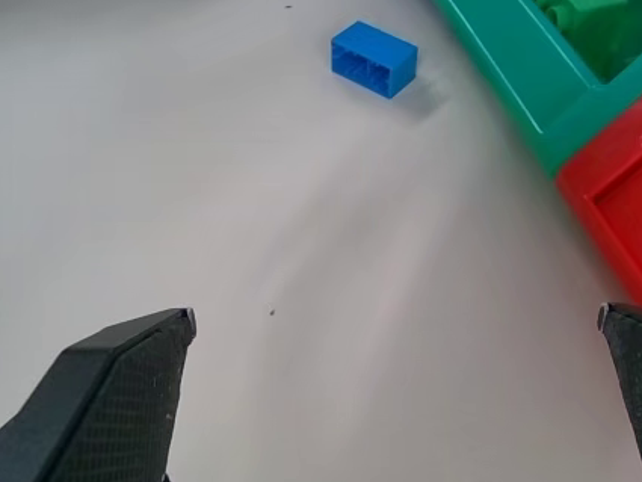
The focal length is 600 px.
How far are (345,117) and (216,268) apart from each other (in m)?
0.088

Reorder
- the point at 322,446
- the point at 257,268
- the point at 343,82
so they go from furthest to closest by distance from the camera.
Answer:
the point at 343,82, the point at 257,268, the point at 322,446

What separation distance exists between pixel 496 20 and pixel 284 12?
118 millimetres

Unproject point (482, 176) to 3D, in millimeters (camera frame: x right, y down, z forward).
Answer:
(62, -25, 225)

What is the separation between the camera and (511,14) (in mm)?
218

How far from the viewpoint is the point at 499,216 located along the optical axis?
211mm

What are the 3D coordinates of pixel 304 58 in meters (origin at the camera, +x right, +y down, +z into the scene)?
(-0.007, -0.083, 0.278)

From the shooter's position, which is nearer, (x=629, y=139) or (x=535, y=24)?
(x=629, y=139)

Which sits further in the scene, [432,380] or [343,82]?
[343,82]

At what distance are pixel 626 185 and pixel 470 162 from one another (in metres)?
0.068

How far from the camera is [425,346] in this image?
0.181m

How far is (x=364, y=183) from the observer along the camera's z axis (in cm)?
22.6

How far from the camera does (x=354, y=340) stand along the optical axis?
0.184 metres

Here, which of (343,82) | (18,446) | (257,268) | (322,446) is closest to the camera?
(18,446)

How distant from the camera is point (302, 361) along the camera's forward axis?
18.1 centimetres

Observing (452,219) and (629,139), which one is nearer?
(629,139)

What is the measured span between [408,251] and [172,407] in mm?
125

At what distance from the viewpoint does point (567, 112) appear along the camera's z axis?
190 millimetres

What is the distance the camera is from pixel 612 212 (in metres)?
0.174

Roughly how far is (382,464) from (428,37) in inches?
7.93

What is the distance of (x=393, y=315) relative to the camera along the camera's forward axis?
0.189 m

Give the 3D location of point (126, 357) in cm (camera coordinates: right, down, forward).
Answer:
(-2.4, 1.5, 7.7)

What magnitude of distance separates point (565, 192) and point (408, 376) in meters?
0.078
